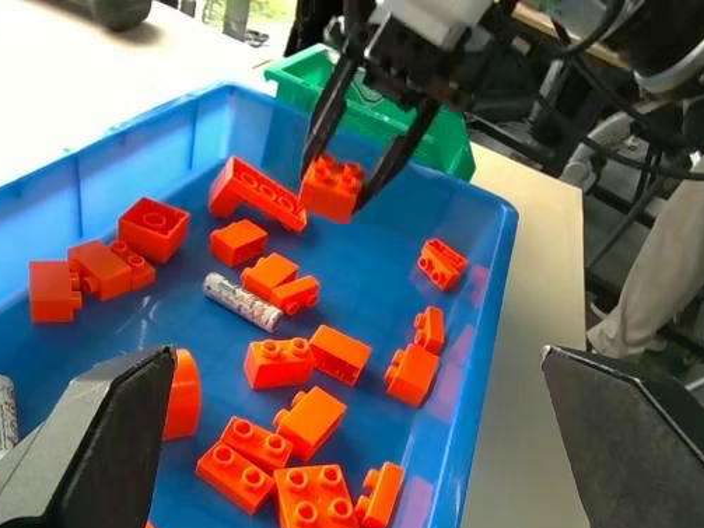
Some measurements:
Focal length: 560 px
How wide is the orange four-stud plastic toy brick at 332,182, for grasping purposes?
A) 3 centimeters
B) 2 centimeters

A

